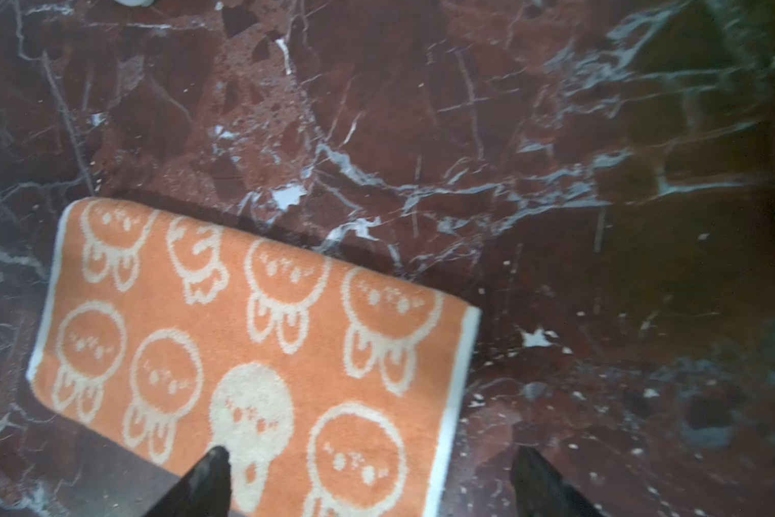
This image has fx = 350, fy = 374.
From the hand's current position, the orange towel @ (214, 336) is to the left.
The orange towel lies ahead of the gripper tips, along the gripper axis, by 99 mm.
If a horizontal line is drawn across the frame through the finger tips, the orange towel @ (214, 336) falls above it.
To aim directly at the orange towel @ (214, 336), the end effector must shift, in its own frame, down.
